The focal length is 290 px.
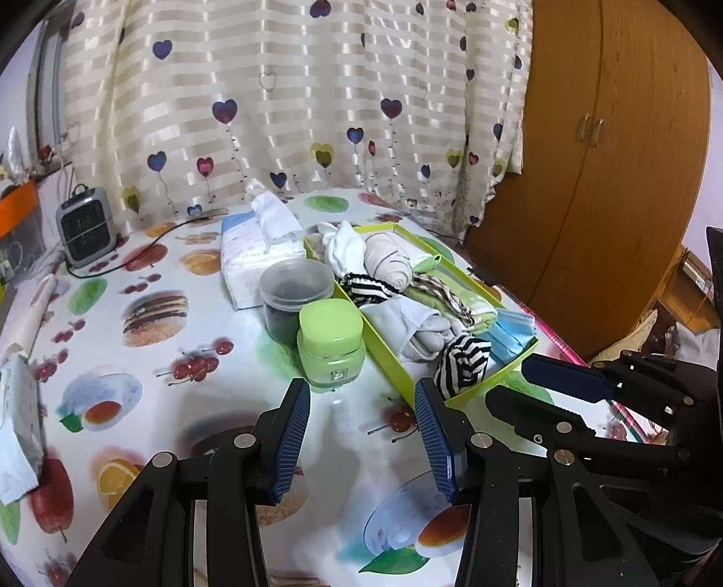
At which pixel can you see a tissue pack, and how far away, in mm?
(263, 246), 282 mm

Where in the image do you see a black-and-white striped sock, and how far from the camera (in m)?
(462, 363), 0.225 m

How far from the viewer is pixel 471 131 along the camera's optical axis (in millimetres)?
833

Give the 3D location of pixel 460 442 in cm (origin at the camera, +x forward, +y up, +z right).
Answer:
(7.4, -4.4, 3.0)

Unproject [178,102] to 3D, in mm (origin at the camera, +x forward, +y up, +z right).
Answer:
(434, 430, -398)

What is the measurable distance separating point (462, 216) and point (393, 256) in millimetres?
869

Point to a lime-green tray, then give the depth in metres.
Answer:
(478,391), 0.225 metres

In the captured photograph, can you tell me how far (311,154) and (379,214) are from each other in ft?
1.055

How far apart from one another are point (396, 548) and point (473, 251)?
3.879 feet

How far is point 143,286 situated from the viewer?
0.320m

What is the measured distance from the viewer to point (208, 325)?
0.913 feet

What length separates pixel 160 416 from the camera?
0.187 meters

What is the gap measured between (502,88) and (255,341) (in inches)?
40.19

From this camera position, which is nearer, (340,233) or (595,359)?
(340,233)

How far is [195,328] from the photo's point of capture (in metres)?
0.273

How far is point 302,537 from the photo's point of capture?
135 mm

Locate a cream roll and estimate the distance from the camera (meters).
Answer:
(389, 264), 0.301 meters

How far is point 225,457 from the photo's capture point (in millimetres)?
64

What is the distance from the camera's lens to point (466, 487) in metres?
0.060

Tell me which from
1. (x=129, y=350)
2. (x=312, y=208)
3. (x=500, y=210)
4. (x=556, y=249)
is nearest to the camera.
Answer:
(x=129, y=350)

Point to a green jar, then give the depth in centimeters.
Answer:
(331, 344), 20.4 centimeters

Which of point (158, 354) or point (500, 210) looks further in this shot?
point (500, 210)

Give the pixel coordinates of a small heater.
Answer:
[84,229]
